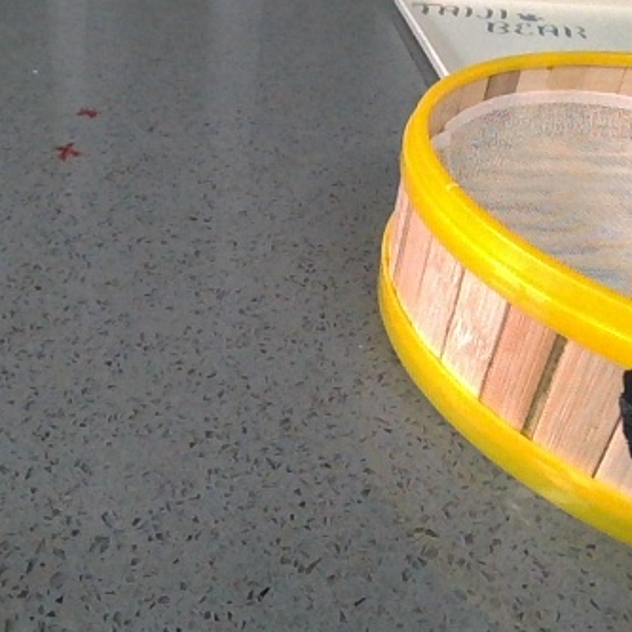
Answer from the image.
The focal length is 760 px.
Along the gripper's pointing direction, the yellow-rimmed wooden steamer basket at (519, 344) lies ahead of the fingertips by 0.09 metres.
